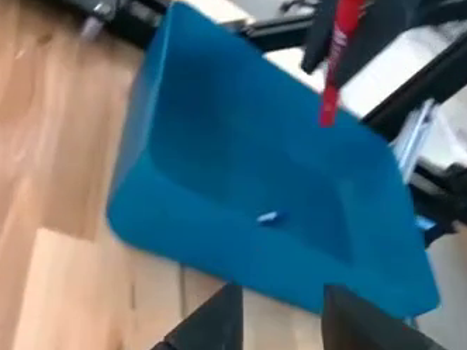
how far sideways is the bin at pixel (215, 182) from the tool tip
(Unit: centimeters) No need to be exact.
left 4 cm

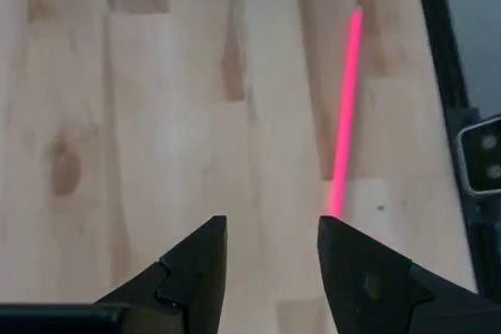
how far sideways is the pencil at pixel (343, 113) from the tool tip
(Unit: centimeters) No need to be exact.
right 5 cm

